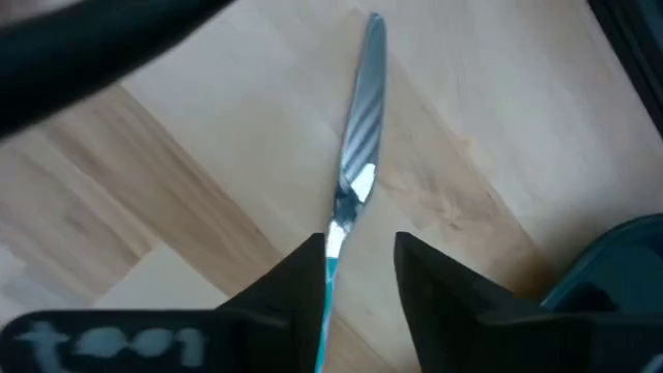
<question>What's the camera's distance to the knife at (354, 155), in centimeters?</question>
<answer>15.4 cm.</answer>
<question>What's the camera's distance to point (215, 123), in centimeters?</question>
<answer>14.3 cm.</answer>
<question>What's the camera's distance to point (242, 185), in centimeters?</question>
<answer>15.0 cm.</answer>
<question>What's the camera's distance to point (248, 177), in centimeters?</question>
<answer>15.0 cm.</answer>
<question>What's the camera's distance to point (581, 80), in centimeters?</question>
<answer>17.1 cm.</answer>
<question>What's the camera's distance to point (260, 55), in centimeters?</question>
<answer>14.1 cm.</answer>
